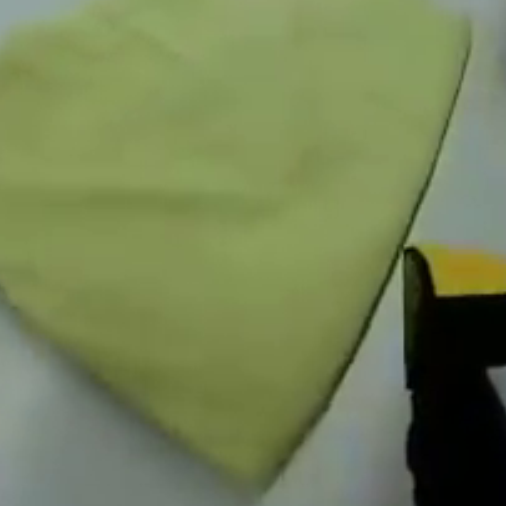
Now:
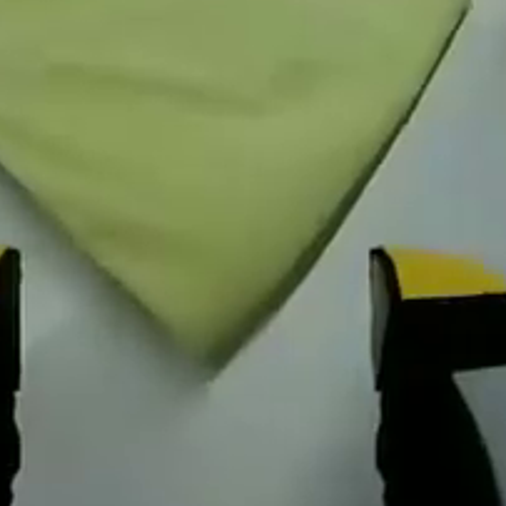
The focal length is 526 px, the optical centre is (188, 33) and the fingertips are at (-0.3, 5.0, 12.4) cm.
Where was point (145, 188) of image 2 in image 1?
[173, 321]
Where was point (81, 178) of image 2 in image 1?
[108, 323]
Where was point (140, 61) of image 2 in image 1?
[147, 166]
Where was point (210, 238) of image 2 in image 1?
[243, 366]
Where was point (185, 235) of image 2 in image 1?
[219, 368]
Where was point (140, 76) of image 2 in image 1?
[149, 184]
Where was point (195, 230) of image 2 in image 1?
[228, 360]
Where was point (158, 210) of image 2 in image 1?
[188, 345]
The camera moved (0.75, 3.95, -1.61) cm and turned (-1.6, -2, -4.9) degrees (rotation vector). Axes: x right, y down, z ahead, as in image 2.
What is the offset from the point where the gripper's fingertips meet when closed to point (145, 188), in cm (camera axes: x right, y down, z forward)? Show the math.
In image 1: (173, 321)
Lens distortion: too large to triangulate
Estimated depth ≈ 18.6 cm
Right of the camera = (x - centre x) · depth / focal length = (145 - 188) · 18.6 / 526 = -1.5 cm
Down from the camera = (y - centre y) · depth / focal length = (188 - 33) · 18.6 / 526 = 5.5 cm
Offset = (right, down, depth) - fingertips = (-1.5, 5.5, 18.6) - (-0.3, 5.0, 12.4) = (-1.2, 0.5, 6.2) cm
Between the fingers? no
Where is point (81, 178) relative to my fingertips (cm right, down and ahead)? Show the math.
In image 1: (108, 323)
Lens distortion: too large to triangulate
Estimated depth ≈ 18.4 cm
Right of the camera ≈ -3.9 cm
Down from the camera ≈ 5.3 cm
Offset = (right, down, depth) - fingertips = (-3.9, 5.3, 18.4) - (-0.3, 5.0, 12.4) = (-3.6, 0.3, 6.0) cm
Between the fingers? no
